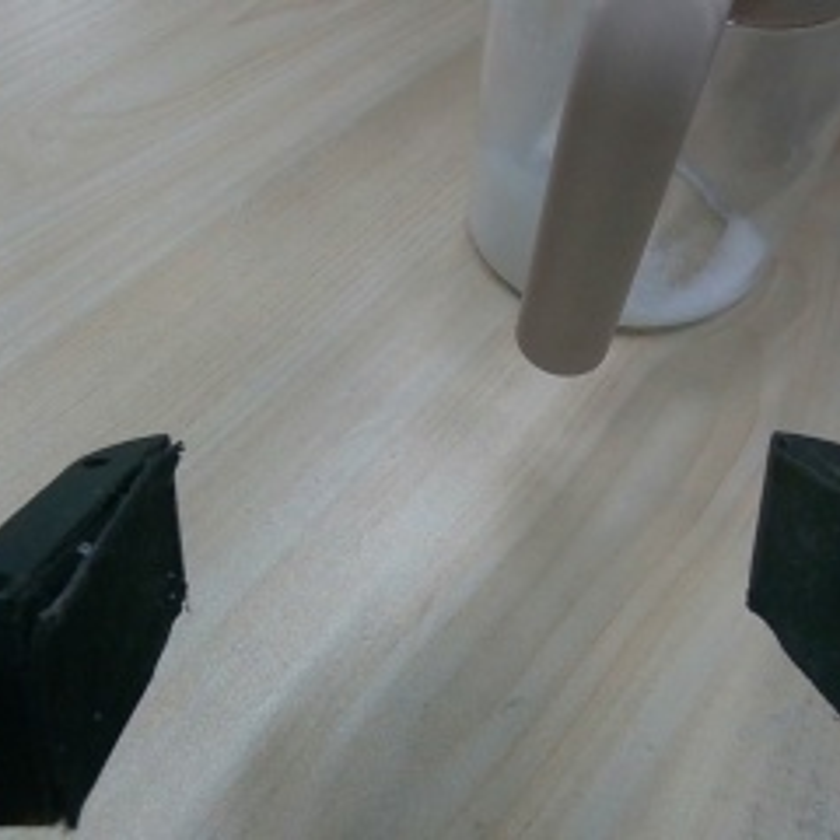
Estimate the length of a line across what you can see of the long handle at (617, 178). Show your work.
Real size ≈ 1.7 cm
Opposite edges: (556, 157), (661, 194)
Apparent size = sqrt((661 - 556)^2 + (194 - 157)^2) = 111 px
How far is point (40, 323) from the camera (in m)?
0.182
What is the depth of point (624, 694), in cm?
13.6
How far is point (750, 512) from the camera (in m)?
0.159
